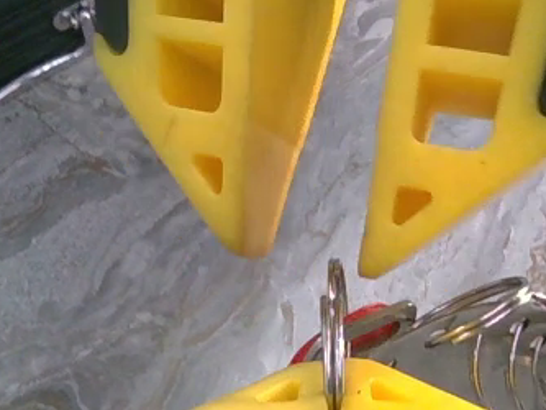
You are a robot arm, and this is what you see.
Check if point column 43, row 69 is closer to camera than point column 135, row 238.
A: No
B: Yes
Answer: A
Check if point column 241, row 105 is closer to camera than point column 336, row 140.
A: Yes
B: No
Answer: A
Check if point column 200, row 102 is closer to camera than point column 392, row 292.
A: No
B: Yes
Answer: B
